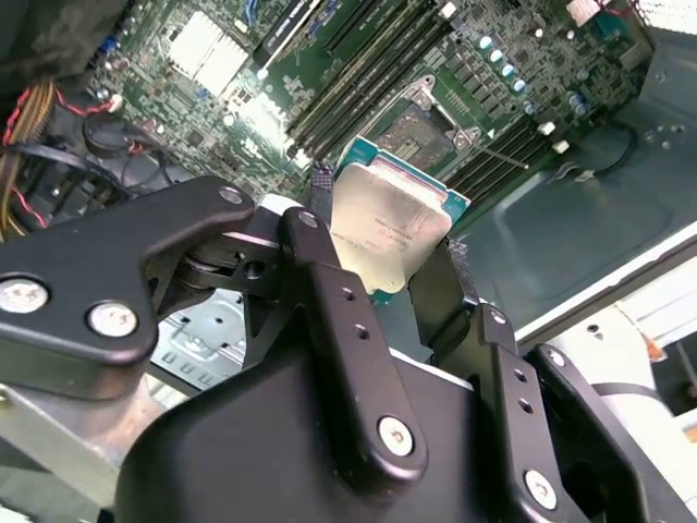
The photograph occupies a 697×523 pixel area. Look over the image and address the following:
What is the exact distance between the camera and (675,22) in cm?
23.5

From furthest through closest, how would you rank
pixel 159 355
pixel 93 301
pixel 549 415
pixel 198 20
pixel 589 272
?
pixel 159 355 > pixel 198 20 > pixel 589 272 > pixel 549 415 > pixel 93 301

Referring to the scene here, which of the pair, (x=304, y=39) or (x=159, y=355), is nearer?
(x=304, y=39)

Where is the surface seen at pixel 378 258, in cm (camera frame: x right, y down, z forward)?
(1.1, 0.0, 15.4)

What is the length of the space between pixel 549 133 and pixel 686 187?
111mm

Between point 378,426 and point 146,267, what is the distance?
0.049 meters

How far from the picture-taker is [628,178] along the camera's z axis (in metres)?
0.280

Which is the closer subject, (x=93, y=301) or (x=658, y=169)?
(x=93, y=301)

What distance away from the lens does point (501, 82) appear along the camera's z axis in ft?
1.044

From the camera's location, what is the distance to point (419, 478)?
6.0 cm

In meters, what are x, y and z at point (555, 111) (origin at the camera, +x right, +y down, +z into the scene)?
(0.160, -0.113, 0.328)

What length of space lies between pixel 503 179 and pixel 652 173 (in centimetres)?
11.2

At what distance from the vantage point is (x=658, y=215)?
0.782 ft

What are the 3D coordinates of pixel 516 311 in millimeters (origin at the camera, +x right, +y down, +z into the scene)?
(112, 34, 283)

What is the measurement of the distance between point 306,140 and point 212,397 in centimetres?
30.6

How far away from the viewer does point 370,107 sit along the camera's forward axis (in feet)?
1.078

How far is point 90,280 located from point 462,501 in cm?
6.6

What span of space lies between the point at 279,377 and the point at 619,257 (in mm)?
236

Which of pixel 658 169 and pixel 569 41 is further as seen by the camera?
pixel 569 41

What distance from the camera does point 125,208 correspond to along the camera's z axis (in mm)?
83

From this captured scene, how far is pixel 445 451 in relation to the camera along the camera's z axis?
2.88 inches

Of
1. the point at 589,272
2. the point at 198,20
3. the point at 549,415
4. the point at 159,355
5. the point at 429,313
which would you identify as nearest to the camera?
the point at 549,415

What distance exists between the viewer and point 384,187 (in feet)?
0.455
